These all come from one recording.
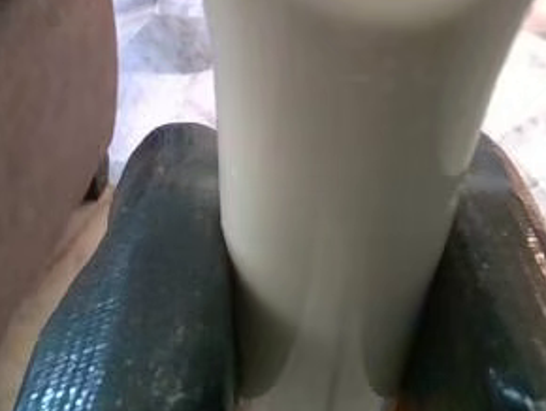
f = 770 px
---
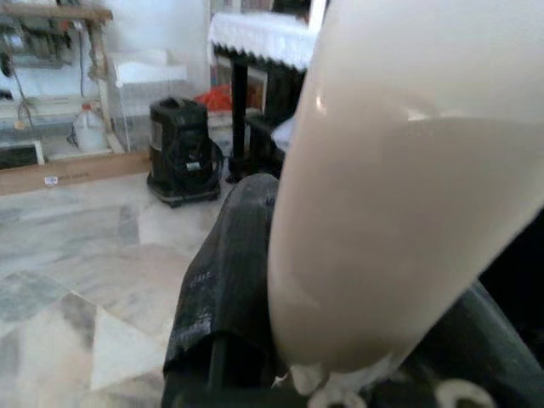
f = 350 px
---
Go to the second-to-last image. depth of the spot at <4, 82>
0.813 meters

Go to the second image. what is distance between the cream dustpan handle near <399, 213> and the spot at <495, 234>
0.019 meters

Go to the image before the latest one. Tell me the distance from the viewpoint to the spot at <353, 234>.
0.066 meters

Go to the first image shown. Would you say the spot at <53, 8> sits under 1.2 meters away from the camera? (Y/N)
Y

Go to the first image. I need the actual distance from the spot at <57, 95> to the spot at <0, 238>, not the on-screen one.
0.187 meters

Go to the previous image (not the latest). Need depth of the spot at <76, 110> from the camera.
0.981 meters

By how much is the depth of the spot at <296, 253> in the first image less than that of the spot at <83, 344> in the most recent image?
0.817 meters

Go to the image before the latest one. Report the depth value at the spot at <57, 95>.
0.915 meters

